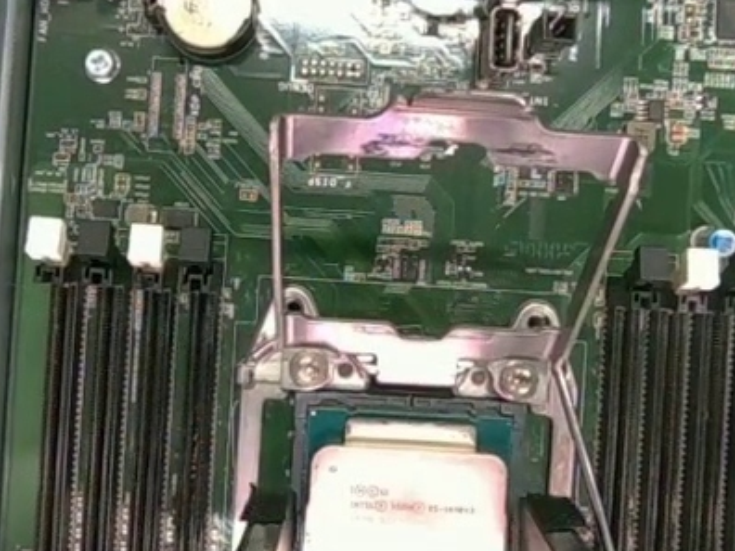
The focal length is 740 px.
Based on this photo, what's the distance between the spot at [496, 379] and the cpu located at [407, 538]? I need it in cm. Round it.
4
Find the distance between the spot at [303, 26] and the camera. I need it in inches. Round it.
7
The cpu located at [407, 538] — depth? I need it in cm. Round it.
16
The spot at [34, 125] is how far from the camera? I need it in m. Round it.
0.16
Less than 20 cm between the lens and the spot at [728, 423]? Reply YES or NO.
YES.
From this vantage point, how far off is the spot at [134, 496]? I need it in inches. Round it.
7
